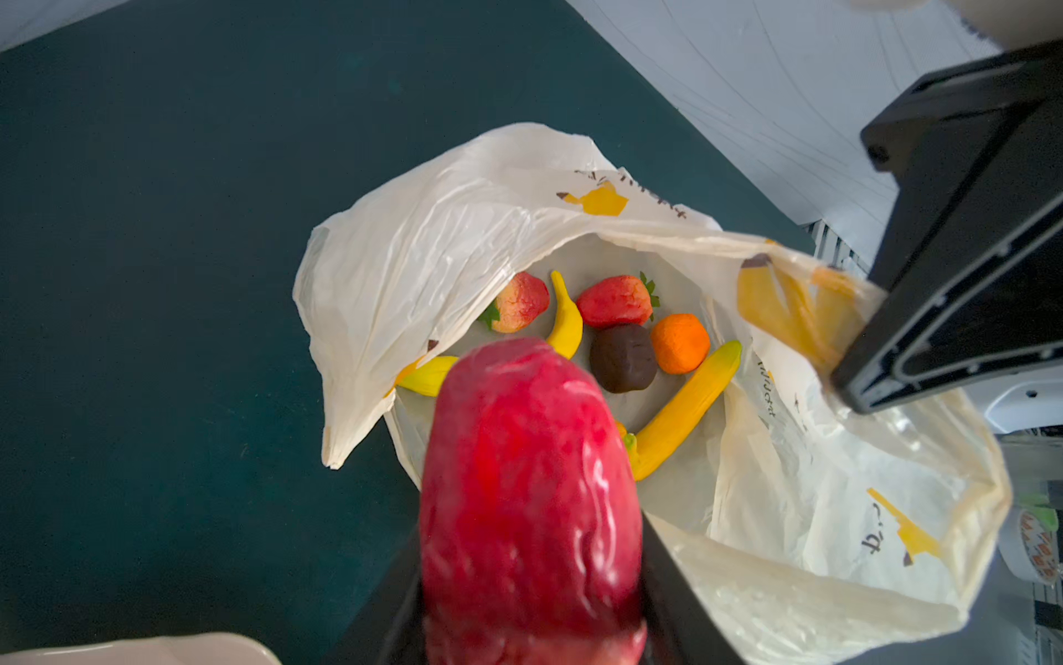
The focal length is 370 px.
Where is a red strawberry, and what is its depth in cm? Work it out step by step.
Position in the image: (529, 489)
Opposite edges: (420, 507), (637, 499)
Size in the image = √((637 − 420)² + (507 − 499)²) = 217 px
True size ≈ 4.2 cm
Depth = focal length × true size / size in the image = 370 × 4.2 / 217 = 7.2 cm
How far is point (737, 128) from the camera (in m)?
0.553
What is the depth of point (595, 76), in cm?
49.2
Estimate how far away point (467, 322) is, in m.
0.153
